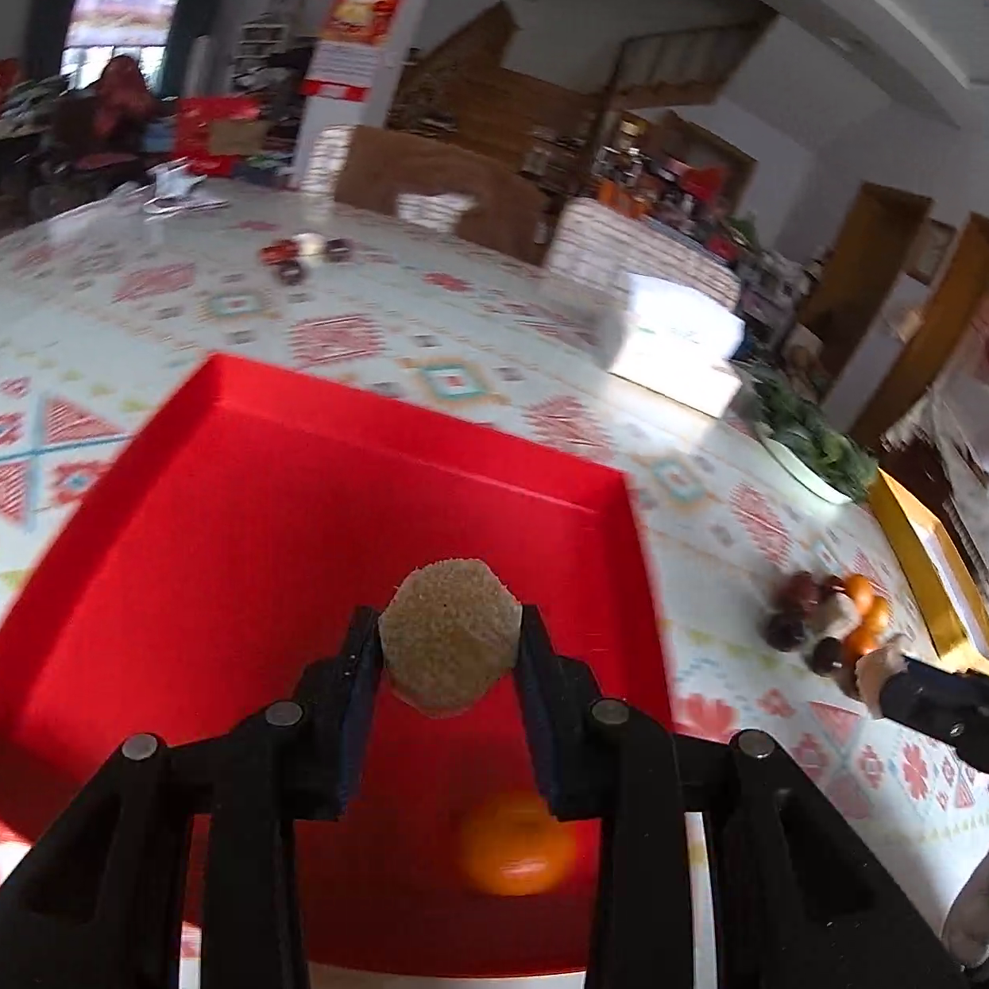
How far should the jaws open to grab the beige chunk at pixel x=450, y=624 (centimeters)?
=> About 3.5cm.
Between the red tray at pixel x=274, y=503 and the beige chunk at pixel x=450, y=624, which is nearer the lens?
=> The beige chunk is closest.
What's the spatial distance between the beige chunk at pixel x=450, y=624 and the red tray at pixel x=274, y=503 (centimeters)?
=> It's about 14.1cm.
